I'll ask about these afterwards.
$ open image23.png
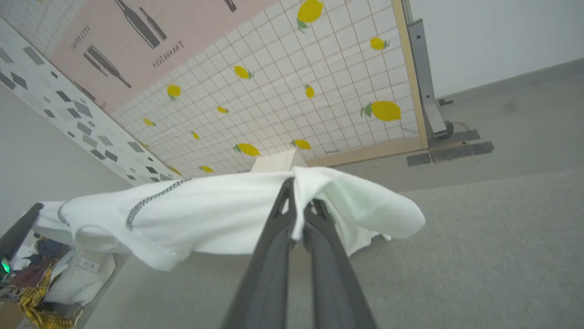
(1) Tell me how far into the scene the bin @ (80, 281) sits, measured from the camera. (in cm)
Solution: 123.4 cm.
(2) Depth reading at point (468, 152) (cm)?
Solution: 69.4 cm.
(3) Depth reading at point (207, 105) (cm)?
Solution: 88.7 cm.
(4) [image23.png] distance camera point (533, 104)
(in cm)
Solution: 68.8 cm.
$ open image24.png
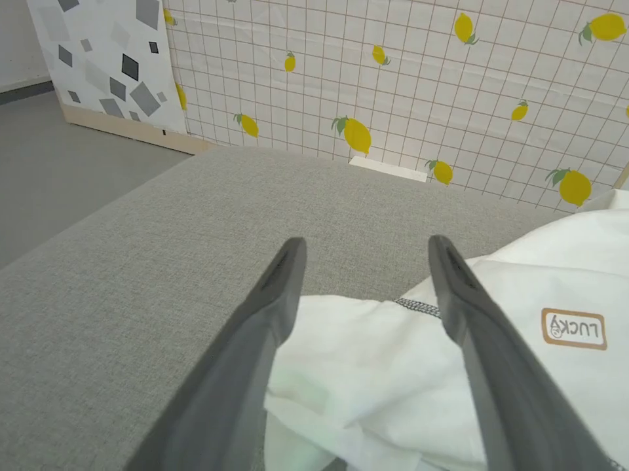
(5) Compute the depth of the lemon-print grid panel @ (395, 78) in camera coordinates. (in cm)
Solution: 76.7 cm.
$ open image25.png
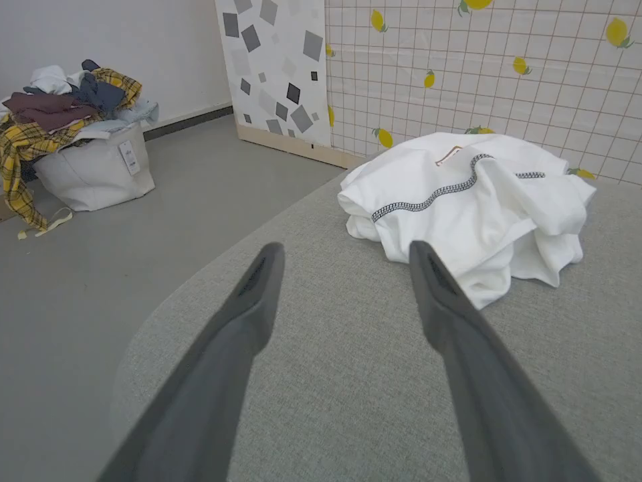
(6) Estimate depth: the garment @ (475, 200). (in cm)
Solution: 26.3 cm.
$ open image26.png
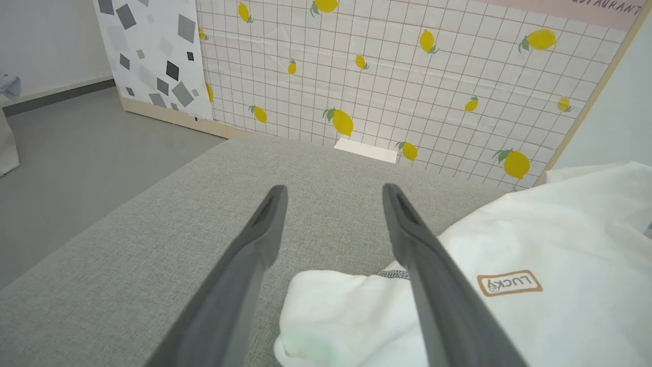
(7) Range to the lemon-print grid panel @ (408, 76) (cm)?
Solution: 77.2 cm.
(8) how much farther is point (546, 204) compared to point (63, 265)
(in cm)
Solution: 9.5 cm.
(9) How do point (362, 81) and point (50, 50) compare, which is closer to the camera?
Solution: Point (362, 81).
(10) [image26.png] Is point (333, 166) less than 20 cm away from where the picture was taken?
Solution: No.
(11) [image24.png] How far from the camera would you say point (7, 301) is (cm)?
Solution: 23.8 cm.
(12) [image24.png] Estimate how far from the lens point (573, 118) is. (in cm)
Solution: 66.2 cm.
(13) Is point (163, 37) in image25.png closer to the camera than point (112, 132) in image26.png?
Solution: No.
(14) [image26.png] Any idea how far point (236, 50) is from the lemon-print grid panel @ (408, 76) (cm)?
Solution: 60.7 cm.
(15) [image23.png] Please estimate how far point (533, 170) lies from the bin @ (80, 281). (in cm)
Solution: 206.7 cm.
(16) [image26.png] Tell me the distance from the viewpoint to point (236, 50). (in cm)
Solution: 89.9 cm.
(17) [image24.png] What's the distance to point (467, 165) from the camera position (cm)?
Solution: 82.2 cm.
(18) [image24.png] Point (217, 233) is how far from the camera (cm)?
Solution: 29.8 cm.
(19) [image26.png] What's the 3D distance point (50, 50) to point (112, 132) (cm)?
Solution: 60.4 cm.
